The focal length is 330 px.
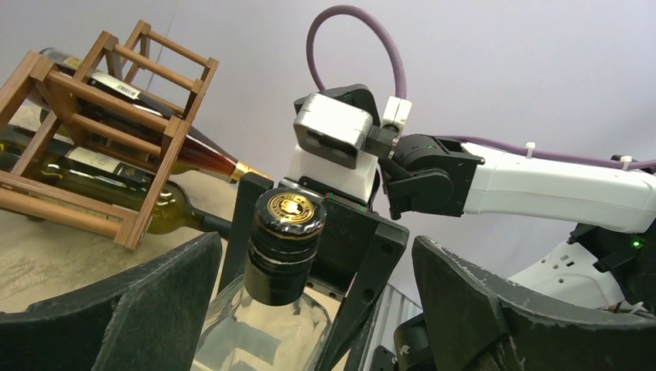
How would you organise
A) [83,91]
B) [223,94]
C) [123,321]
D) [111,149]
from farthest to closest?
1. [223,94]
2. [111,149]
3. [83,91]
4. [123,321]

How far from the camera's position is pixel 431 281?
11.9 centimetres

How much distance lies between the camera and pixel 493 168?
29.3 centimetres

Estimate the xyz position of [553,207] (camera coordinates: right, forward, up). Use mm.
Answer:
(208, 311, -19)

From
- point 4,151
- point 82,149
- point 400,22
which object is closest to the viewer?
point 4,151

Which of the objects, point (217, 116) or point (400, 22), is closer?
point (400, 22)

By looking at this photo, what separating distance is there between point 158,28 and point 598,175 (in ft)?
2.76

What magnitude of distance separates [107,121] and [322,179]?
337 mm

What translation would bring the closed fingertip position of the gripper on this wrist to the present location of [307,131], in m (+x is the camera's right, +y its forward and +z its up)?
(-0.007, 0.047, 0.057)

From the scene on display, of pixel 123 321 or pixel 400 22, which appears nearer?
pixel 123 321

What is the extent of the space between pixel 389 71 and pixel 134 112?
47.2cm

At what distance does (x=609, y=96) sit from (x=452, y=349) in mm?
651

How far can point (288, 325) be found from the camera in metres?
0.17

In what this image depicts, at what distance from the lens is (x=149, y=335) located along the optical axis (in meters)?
0.09

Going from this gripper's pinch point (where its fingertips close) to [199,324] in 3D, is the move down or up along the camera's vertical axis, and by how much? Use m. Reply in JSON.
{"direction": "down", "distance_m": 0.027}

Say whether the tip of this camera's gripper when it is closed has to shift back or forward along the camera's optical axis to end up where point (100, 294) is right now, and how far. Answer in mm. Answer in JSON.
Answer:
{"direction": "back", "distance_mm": 67}

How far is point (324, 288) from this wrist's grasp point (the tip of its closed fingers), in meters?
0.13

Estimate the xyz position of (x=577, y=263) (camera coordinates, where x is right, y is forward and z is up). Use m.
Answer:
(0.263, 0.354, -0.083)

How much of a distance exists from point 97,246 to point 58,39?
0.41 m

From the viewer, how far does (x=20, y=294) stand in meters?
0.34

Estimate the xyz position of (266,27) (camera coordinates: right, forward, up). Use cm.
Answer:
(-13.7, 69.3, 33.3)

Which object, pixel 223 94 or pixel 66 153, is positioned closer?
pixel 66 153

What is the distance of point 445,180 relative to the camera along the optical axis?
28.0cm

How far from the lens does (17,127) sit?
37.3 cm

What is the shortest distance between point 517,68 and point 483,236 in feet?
1.04

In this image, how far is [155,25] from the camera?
727 millimetres

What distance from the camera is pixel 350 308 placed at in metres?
0.21
